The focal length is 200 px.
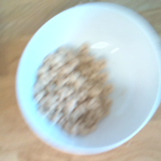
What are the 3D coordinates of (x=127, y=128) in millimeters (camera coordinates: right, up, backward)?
(51, -52, -220)

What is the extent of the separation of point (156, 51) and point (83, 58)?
0.091 meters

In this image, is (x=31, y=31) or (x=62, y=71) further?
(x=31, y=31)

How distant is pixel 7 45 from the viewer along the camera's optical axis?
29.1cm

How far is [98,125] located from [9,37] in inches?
6.98

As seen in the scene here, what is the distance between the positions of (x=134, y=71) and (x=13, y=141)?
0.178 m

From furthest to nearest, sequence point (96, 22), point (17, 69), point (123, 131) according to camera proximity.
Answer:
point (17, 69), point (96, 22), point (123, 131)

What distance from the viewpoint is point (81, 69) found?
262mm

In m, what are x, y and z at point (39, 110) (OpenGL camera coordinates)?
(-0.049, -0.036, -0.242)

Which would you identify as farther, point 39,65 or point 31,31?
point 31,31

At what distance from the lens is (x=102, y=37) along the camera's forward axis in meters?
0.264

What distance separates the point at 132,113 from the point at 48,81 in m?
0.107

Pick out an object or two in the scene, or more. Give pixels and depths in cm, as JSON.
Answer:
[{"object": "bowl", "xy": [136, 67], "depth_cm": 25.1}, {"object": "cereal", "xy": [73, 100], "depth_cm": 24.8}]

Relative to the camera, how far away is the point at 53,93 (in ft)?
0.817

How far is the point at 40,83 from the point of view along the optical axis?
250mm

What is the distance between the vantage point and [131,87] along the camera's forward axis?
253mm

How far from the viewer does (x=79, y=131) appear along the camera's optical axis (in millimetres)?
241

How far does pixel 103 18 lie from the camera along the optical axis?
0.240 meters
